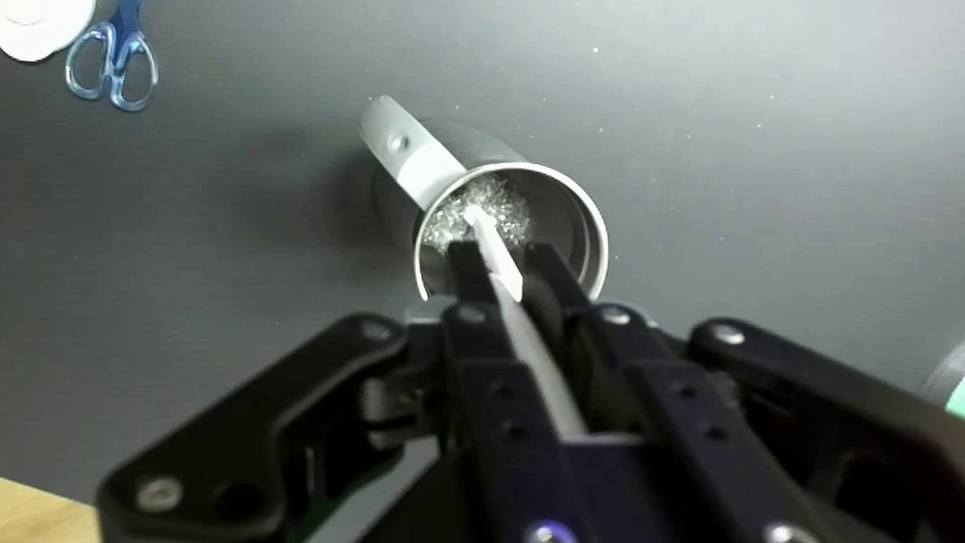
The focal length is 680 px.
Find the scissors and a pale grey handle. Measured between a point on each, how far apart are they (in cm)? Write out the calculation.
Scissors: at (118, 31), depth ≈ 48.5 cm
Pale grey handle: at (414, 157), depth ≈ 29.4 cm
Gap across the image ≈ 22.9 cm
Depth gap = 48.5 - 29.4 = 19.1 cm
Distance = √(gap across the image² + depth gap²) = √(22.9² + 19.1²) = 29.8 cm
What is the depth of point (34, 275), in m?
0.517
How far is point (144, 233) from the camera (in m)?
0.517
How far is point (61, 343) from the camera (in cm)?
52.9
